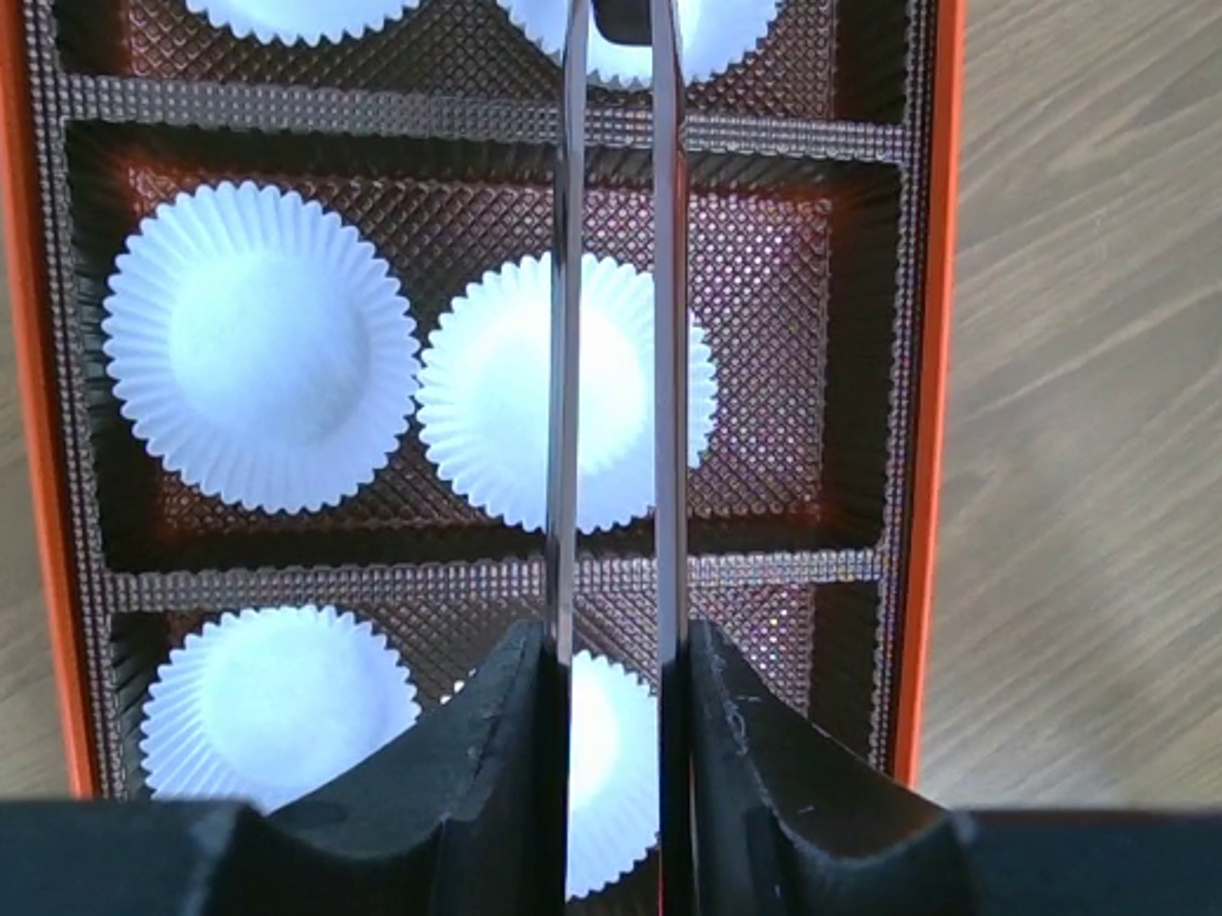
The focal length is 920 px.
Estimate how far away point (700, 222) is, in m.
0.244
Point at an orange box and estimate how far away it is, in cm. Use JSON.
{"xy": [926, 137], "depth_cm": 21.6}
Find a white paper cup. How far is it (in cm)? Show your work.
Pixel: (260, 333)
Opposite edges: (260, 189), (260, 507)
Size in the image = 507 - 189 = 318 px
Actual size ≈ 7.2 cm
Depth = focal length * actual size / size in the image = 920 * 7.2 / 318 = 20.8 cm
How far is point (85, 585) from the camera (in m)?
0.199
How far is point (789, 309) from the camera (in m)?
0.254
